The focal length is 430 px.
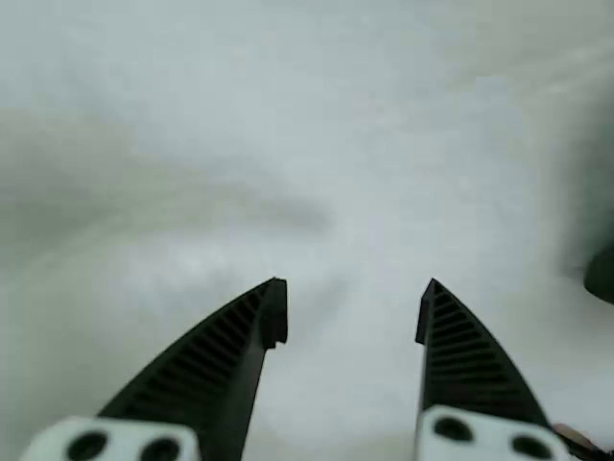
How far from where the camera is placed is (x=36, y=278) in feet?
0.487

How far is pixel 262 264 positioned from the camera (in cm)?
15.4

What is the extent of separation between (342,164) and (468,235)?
5.6 centimetres

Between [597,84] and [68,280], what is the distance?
181mm

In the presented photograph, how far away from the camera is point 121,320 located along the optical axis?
6.39 inches

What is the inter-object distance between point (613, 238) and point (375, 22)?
0.124 metres

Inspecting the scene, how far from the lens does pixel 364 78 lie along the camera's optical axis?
122 millimetres

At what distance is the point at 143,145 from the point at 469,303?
134 mm

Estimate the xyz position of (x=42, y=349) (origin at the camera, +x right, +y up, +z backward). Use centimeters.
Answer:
(-10.1, -4.5, -16.7)

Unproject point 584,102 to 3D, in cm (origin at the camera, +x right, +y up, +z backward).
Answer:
(8.5, 3.9, -13.3)

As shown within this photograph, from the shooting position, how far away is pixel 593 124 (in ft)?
0.450

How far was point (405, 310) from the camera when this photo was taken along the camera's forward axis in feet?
0.570

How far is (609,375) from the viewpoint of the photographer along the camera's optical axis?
214 millimetres

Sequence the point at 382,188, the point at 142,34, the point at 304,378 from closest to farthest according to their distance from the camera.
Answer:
the point at 142,34
the point at 382,188
the point at 304,378

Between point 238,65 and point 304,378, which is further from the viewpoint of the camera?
point 304,378

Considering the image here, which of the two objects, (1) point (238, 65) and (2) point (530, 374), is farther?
(2) point (530, 374)

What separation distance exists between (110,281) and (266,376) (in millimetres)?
77

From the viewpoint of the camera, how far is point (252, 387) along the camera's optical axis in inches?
4.19

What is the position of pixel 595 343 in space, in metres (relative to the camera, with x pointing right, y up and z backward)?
(0.132, -0.052, -0.199)

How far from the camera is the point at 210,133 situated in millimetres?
126

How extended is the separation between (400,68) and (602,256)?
112 millimetres

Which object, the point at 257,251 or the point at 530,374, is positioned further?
the point at 530,374

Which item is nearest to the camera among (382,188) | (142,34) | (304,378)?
(142,34)
